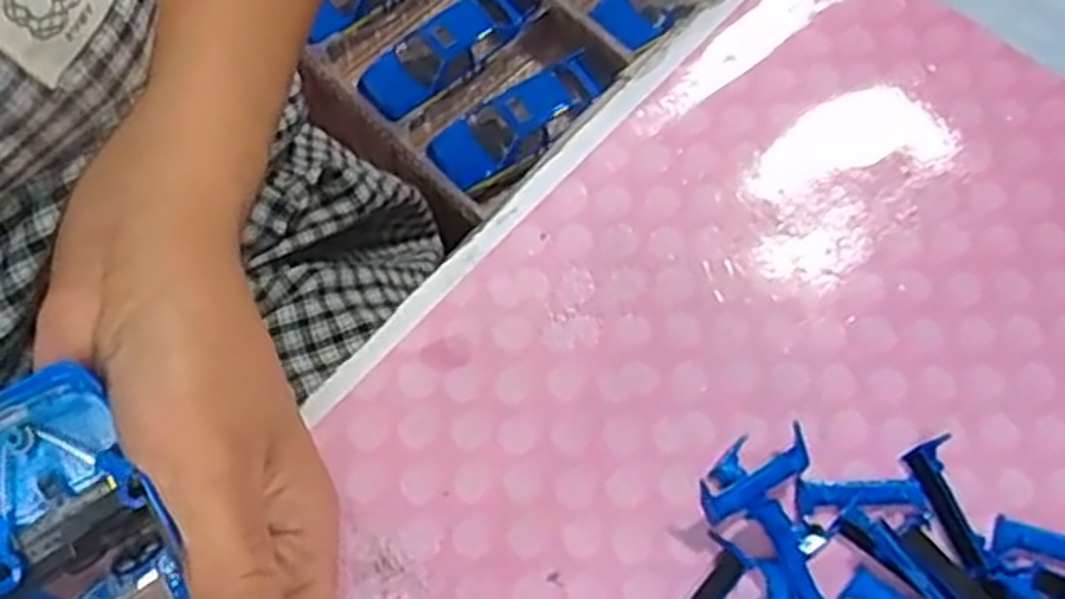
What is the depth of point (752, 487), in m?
0.287
